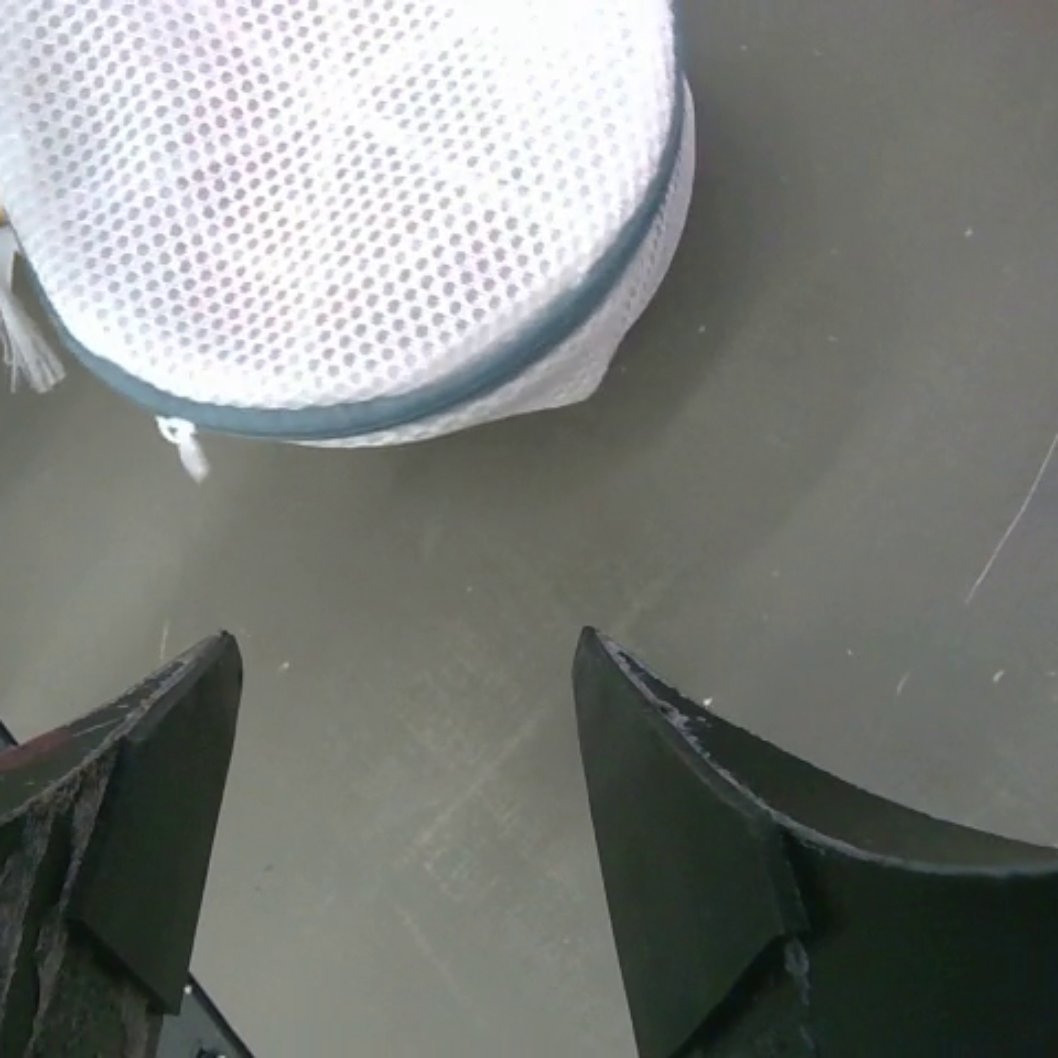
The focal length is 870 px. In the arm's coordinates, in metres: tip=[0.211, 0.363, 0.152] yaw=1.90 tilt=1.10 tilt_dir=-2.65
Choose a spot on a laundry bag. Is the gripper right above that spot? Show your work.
Laundry bag: at (311, 221)
Where the gripper would land: (543, 680)
Gap right in the picture ≈ -0.028 m
Gap up in the picture ≈ 0.095 m
Picture right, in the arm's axes = (cos(yaw), sin(yaw)) = (cos(1.90), sin(1.90)) = (-0.323, 0.946)
Picture up, in the arm's axes = (-sin(yaw), cos(yaw)) = (-0.946, -0.323)
Move = gap right × picture right + gap up × picture up = -0.028 × (-0.323, 0.946) + 0.095 × (-0.946, -0.323) = (-0.081, -0.057) m
Target = tip + move = (0.211, 0.363) + (-0.081, -0.057) = (0.130, 0.306) m
Length of the move = √((-0.081)² + (-0.057)²) = 0.099 m
Lined up (within 0.02 m)? 0.099 ≥ 0.02, so no
